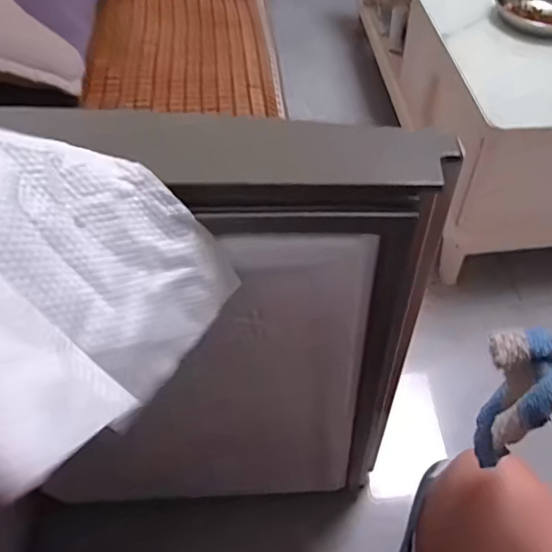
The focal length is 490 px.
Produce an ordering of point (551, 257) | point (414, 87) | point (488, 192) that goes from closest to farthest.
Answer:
point (488, 192), point (551, 257), point (414, 87)

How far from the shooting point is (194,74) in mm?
958

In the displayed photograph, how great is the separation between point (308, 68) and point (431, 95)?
681 mm

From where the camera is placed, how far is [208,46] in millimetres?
1025

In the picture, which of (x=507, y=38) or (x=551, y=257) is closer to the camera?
(x=507, y=38)

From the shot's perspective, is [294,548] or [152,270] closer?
[152,270]

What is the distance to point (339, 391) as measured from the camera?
19.32 inches

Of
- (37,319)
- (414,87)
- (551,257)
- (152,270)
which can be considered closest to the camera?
(37,319)

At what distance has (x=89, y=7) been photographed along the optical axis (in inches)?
40.36

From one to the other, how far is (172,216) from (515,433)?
0.860ft

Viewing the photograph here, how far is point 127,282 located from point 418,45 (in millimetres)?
1101

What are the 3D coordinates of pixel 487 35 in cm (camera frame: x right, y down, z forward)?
(41.2, -46.5, 89.3)

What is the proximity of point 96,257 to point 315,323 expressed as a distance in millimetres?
183

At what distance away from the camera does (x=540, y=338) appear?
308 mm

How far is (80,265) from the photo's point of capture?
0.919 ft

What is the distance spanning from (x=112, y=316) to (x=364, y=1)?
1.703 meters

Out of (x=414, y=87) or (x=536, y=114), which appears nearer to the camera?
(x=536, y=114)

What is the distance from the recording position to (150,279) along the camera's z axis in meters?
0.301

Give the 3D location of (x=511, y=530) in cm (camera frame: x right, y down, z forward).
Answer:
(20.9, 22.6, 40.3)

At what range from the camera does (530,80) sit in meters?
0.838

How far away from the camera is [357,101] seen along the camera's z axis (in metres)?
1.532

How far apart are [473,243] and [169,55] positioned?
2.380ft

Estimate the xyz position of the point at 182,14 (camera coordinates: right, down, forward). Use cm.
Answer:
(-18.7, -56.2, 111.7)
